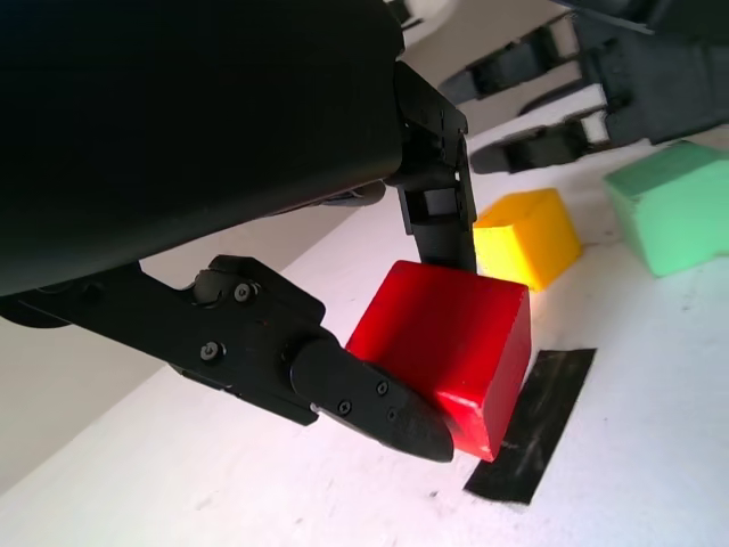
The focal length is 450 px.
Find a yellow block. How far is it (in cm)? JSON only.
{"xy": [527, 244], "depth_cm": 24.2}
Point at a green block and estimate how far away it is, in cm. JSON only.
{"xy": [669, 196], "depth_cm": 19.5}
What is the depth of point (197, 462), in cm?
30.4
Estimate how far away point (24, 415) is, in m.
0.50
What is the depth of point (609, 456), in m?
0.15
